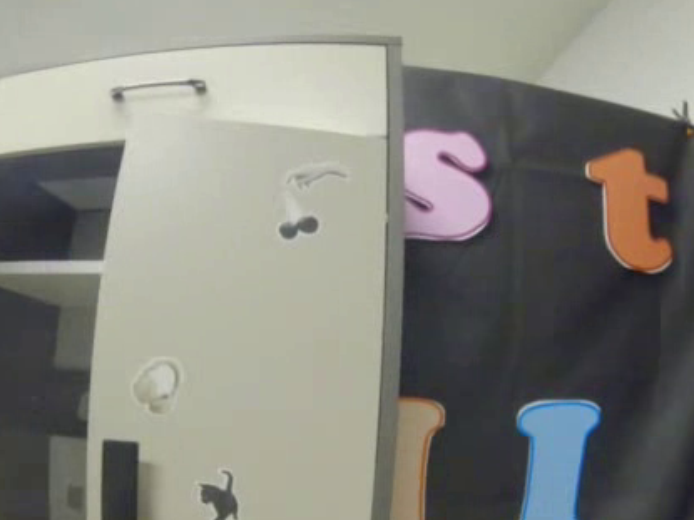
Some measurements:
So how far away from us is the spot at pixel <291, 507> in this picture, in millimetres? ~431 mm.
So how far away from us is the spot at pixel <173, 438> in this picture, in millimetres? ~446 mm.
So how far away from us is the spot at pixel <144, 74> in this picture, in millimetres? ~588 mm.
